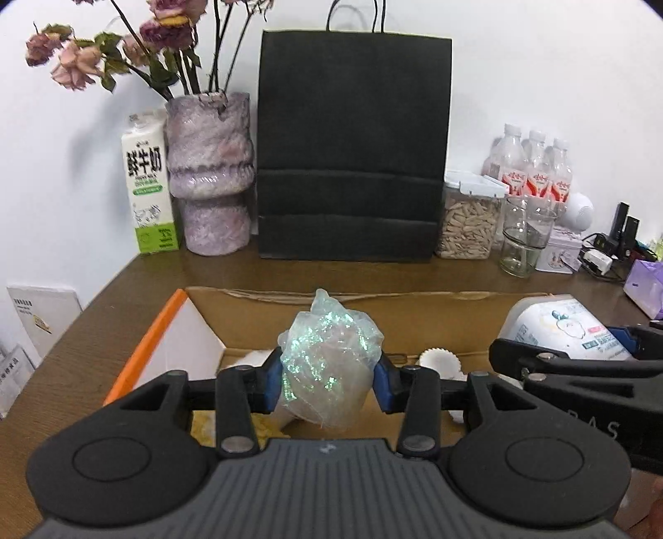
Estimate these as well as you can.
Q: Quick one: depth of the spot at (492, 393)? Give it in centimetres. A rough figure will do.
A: It's 9cm away.
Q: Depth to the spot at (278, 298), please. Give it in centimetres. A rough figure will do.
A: The depth is 25cm.
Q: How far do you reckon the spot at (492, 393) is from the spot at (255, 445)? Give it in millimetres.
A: About 76mm apart.
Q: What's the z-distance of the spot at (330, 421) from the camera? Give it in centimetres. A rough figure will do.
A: The spot at (330, 421) sits about 13cm away.
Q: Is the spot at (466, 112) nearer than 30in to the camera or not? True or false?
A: true
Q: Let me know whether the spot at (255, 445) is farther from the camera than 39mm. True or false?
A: true
